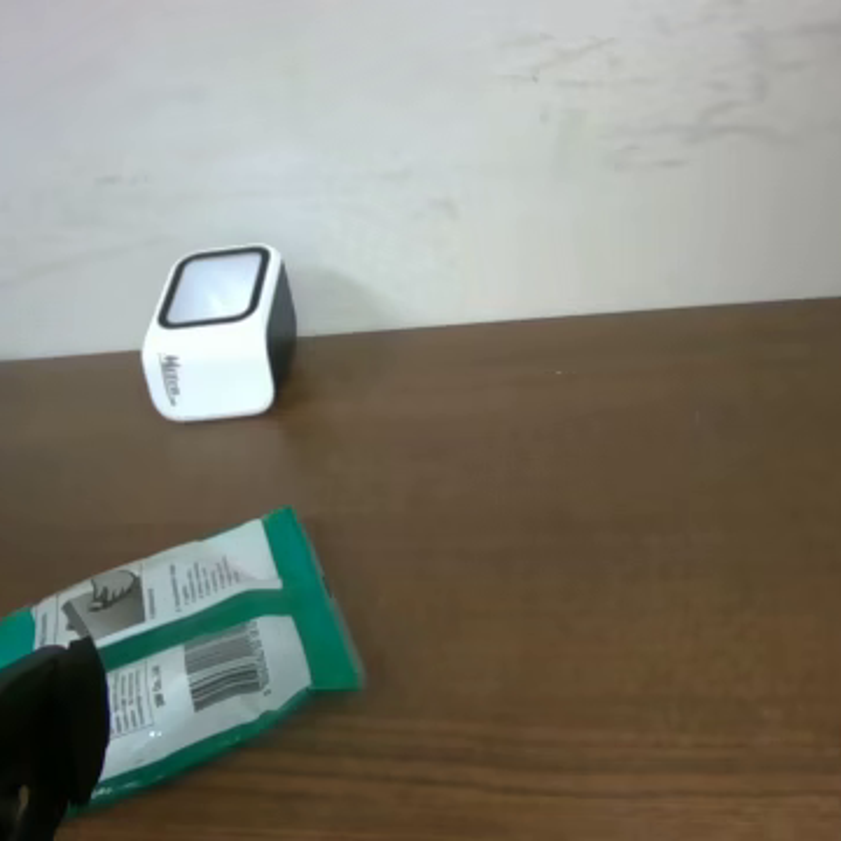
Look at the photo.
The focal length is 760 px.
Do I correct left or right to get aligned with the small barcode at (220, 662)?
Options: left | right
left
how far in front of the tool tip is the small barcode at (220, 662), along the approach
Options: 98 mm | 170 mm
170 mm
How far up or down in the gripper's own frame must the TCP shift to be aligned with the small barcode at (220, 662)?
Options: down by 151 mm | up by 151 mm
down by 151 mm
